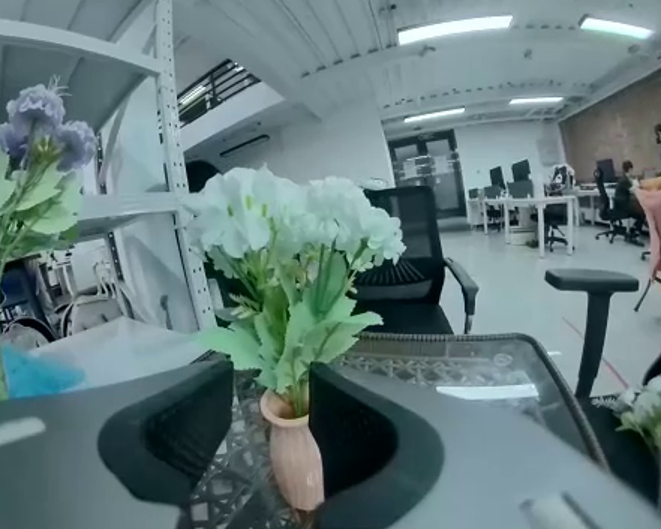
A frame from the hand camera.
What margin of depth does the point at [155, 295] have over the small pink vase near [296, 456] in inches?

24.3 in

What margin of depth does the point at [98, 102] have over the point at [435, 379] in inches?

2.6 in

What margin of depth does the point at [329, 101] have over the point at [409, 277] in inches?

94.3 in

